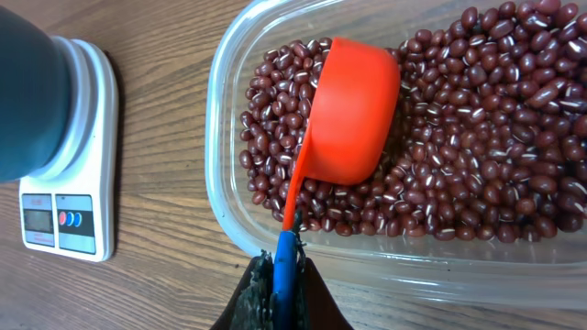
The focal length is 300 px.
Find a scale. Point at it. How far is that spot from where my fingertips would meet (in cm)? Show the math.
Where the fingertips would meet: at (290, 273), depth ≈ 9.5 cm
Scale: at (66, 191), depth ≈ 28.8 cm
Forward = object depth - fingertip depth = 28.8 - 9.5 = 19.3 cm
Right of the fingertips ≈ -21.9 cm
Down from the fingertips ≈ -0.8 cm
Straight-line distance = sqrt(forward^2 + right^2 + down^2) = sqrt(19.3^2 + (-21.9)^2 + (-0.8)^2) = 29.2 cm
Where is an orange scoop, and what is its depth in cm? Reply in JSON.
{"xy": [355, 97], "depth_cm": 10.5}
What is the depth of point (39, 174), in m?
0.279
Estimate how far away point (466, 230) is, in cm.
11.3
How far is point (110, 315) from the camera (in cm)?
27.5
